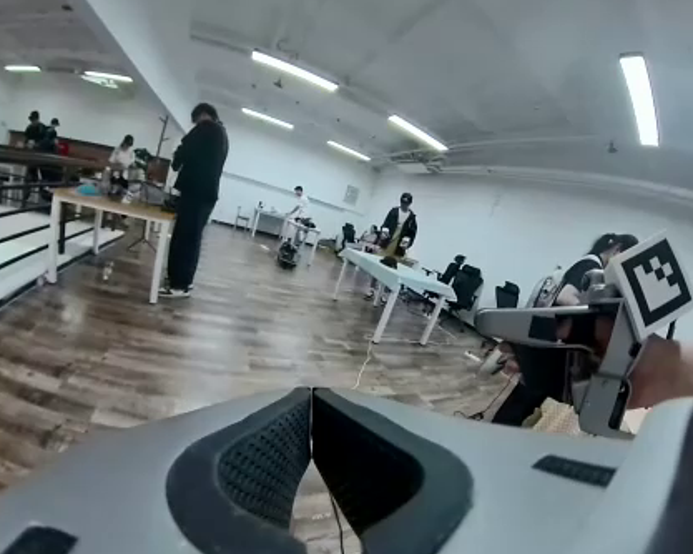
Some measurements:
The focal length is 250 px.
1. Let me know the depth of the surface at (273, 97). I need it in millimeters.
It's about 5000 mm away.
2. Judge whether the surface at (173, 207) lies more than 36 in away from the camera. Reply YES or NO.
YES
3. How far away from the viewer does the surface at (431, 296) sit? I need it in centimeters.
Depth: 491 cm.
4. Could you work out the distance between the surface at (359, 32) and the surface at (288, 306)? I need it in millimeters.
approx 3775 mm
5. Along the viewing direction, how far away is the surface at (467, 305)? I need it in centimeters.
It's roughly 421 cm from the lens.
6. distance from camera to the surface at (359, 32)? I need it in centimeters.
Roughly 259 cm.
